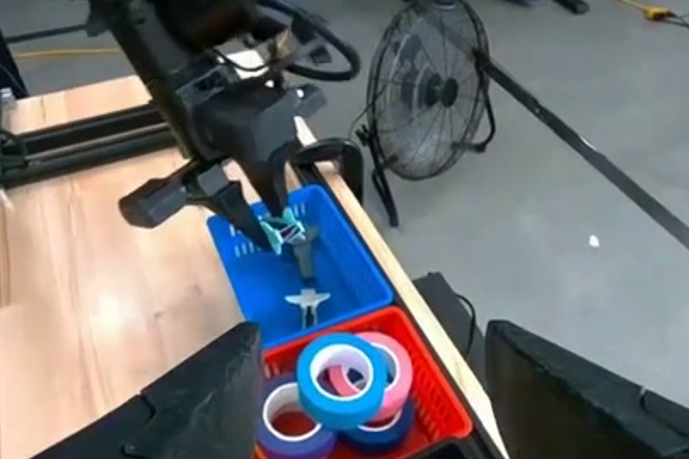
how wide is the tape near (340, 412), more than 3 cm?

yes

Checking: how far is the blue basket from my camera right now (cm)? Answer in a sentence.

It's about 52.8 cm away.

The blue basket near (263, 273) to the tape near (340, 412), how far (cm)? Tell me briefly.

Looks like 20.5 cm.

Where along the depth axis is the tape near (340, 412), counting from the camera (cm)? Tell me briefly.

Roughly 35.2 cm.

